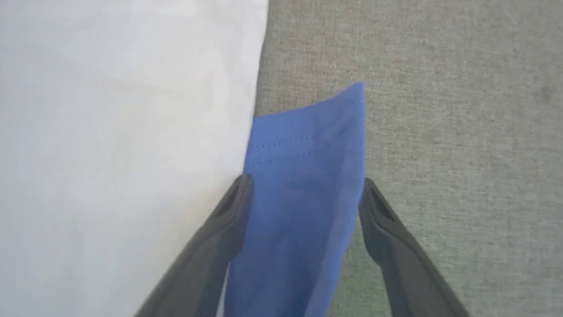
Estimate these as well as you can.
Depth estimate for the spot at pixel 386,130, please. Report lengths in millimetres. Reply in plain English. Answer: The spot at pixel 386,130 sits 113 mm from the camera.
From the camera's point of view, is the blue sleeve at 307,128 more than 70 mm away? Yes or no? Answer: yes
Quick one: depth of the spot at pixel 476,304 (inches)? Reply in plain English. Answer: The camera sees the spot at pixel 476,304 at a depth of 4 in.
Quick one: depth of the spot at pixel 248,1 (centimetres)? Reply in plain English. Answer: Looking through the camera, the spot at pixel 248,1 is about 12 cm away.
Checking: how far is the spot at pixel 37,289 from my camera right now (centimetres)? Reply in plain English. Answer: The spot at pixel 37,289 lies at roughly 11 cm from the camera.
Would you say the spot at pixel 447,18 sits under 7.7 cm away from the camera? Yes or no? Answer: no
